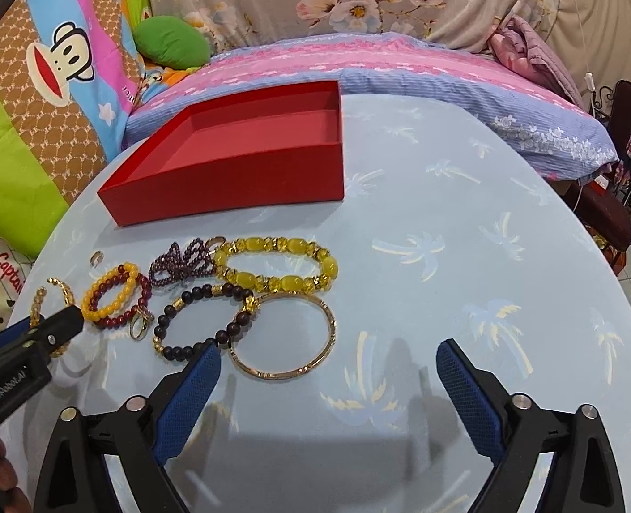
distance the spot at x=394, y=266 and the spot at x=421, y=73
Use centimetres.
50.8 centimetres
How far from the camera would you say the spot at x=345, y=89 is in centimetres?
45.1 centimetres
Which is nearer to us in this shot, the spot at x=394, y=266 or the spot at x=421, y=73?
the spot at x=394, y=266
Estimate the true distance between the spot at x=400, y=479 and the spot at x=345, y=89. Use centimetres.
54.9 centimetres
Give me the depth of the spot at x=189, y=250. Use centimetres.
18.4 centimetres
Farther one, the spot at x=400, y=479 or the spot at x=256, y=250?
the spot at x=256, y=250
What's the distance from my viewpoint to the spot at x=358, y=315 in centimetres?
15.2 centimetres
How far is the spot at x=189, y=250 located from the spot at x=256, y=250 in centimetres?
4.9 centimetres
